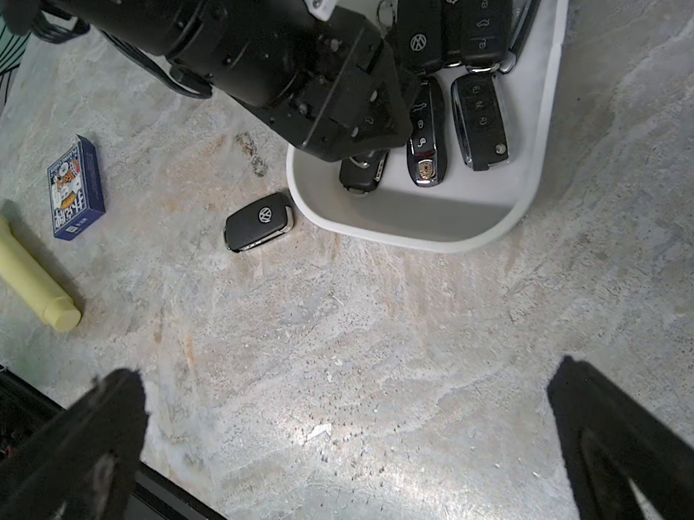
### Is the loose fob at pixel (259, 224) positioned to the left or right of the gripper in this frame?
To line up with the loose fob at pixel (259, 224), the gripper must shift left.

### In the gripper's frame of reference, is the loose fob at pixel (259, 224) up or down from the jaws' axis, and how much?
The up/down offset of the loose fob at pixel (259, 224) from the tool axis, in the gripper frame, is 8.5 cm down.

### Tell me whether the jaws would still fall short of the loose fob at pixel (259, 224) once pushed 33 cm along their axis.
no

